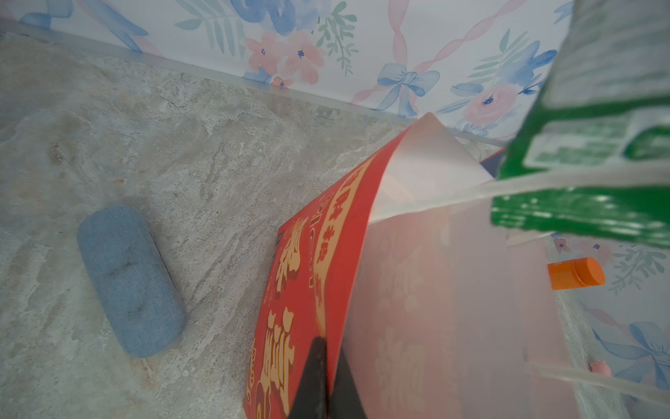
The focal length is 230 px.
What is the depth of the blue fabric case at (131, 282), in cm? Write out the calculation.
True size ≈ 15.8 cm
Opposite edges: (99, 211), (162, 349)
Size in pixels = √((162 − 99)² + (349 − 211)²) = 152 px
Distance = focal length × true size ÷ size in pixels = 230 × 15.8 ÷ 152 = 23.9 cm
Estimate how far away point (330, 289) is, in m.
0.09
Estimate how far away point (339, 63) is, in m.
0.46
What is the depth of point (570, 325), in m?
0.55
